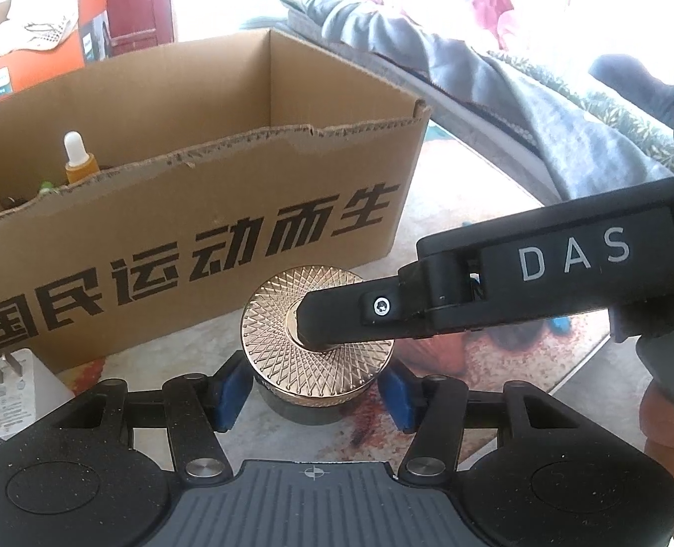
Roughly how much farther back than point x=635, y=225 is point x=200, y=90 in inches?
9.9
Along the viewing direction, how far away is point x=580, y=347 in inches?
8.5
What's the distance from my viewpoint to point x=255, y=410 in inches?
6.8
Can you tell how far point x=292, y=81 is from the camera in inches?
11.3
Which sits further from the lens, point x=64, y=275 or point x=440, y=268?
point x=64, y=275
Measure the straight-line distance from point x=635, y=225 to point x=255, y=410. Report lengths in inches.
6.8
